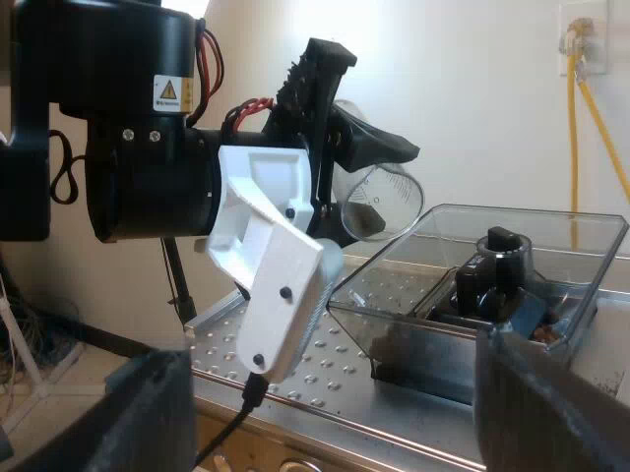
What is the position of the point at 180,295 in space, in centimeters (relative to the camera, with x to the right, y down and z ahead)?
(-36.0, 12.2, 151.7)

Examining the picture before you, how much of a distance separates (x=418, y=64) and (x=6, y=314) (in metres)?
1.868

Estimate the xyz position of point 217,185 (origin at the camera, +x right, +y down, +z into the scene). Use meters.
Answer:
(-0.055, -0.032, 0.309)

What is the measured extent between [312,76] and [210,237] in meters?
0.100

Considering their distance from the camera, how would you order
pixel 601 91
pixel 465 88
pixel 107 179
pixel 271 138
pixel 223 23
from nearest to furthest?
pixel 107 179
pixel 271 138
pixel 601 91
pixel 465 88
pixel 223 23

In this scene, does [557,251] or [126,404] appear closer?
[126,404]

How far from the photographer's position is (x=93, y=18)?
26.3 cm

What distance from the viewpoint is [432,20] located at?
1.140 metres

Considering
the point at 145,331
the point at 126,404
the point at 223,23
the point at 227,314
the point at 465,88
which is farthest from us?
the point at 145,331

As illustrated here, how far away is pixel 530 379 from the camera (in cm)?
9.3

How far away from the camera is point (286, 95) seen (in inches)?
13.02

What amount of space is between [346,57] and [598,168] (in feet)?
2.894

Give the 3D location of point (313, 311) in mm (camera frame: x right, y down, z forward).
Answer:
(-5, 30, 285)

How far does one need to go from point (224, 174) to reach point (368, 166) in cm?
10.3

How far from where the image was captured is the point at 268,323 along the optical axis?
0.959 feet

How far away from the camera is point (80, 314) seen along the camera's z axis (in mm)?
2707

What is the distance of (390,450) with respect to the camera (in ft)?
1.050

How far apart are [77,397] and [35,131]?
2367 mm

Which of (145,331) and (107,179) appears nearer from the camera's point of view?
(107,179)

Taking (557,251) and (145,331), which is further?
(145,331)

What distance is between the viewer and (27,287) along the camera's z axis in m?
2.894

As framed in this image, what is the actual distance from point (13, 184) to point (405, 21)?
103.4cm

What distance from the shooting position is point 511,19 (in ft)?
3.480
